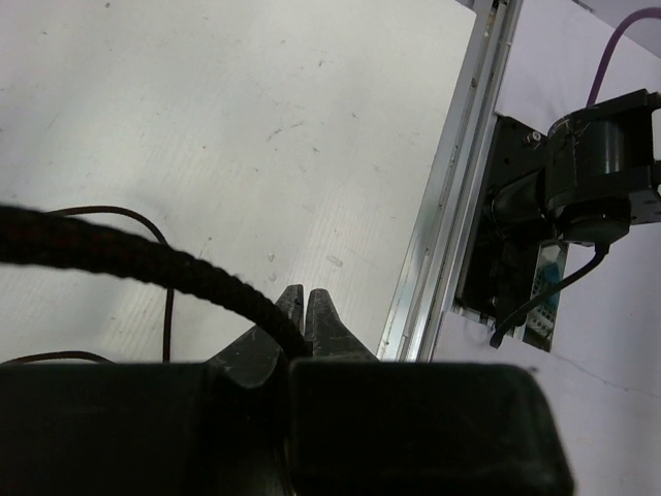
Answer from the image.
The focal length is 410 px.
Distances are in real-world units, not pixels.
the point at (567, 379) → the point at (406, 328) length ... 17.4 centimeters.
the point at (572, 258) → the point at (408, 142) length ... 21.0 centimeters.
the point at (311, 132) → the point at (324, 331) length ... 27.3 centimeters.
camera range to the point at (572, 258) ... 40.9 centimeters.
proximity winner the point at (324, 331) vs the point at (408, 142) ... The point at (324, 331).
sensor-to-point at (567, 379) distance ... 37.7 centimeters.
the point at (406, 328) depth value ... 33.8 centimeters.
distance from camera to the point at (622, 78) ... 47.1 centimeters.
